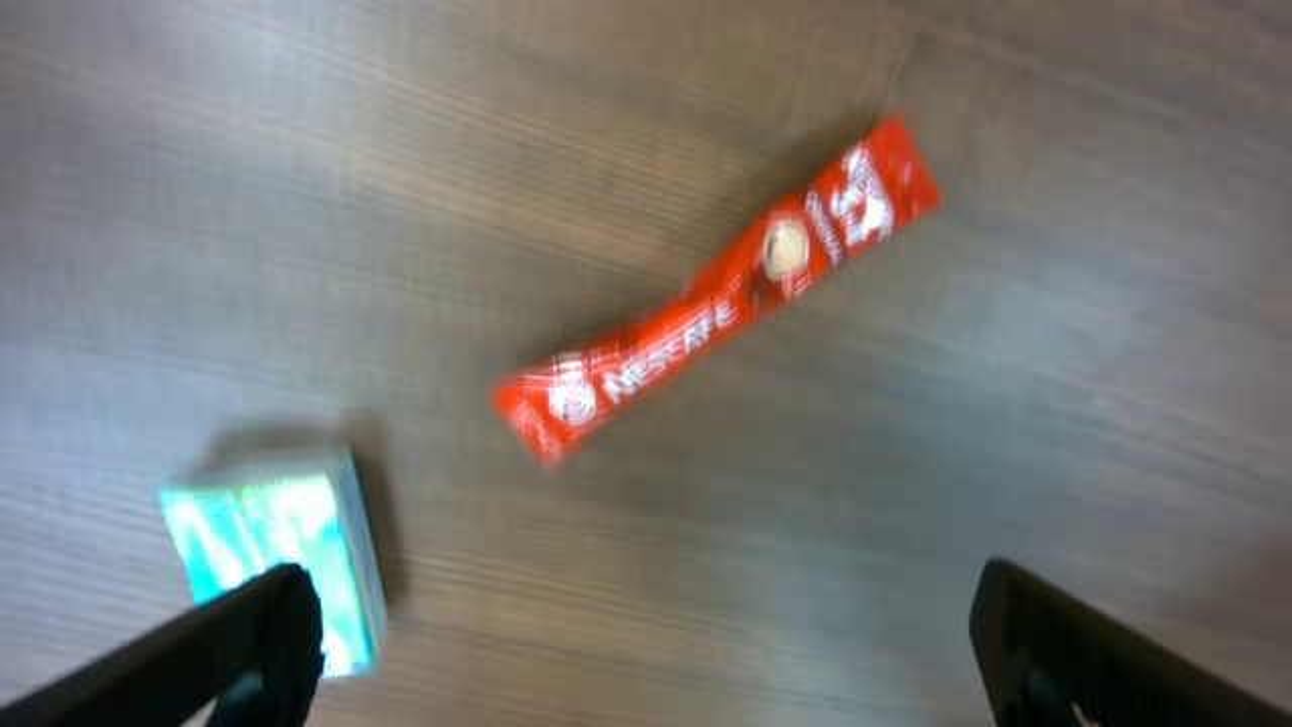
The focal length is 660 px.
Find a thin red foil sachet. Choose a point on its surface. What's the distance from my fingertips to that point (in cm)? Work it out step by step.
Where the fingertips would meet: at (640, 597), depth ≈ 9.5 cm
Thin red foil sachet: at (873, 192), depth ≈ 20.3 cm
Ahead = object depth - fingertip depth = 20.3 - 9.5 = 10.8 cm
Right of the fingertips ≈ 7.1 cm
Down from the fingertips ≈ -8.7 cm
Total distance = √(ahead² + right² + down²) = √(10.8² + 7.1² + (-8.7)²) = 15.6 cm
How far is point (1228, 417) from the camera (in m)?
0.264
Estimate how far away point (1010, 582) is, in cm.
8.6
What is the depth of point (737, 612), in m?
0.265
